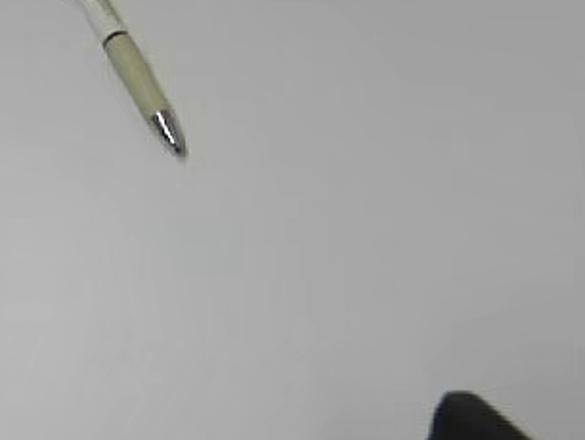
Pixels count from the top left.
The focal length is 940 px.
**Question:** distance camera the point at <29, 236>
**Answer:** ~33.9 cm.

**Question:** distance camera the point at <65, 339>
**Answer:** ~32.5 cm.

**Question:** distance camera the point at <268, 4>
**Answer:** ~38.1 cm.

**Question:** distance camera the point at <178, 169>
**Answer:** ~35.2 cm.

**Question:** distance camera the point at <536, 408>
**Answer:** ~32.4 cm.

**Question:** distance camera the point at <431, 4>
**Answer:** ~38.4 cm.

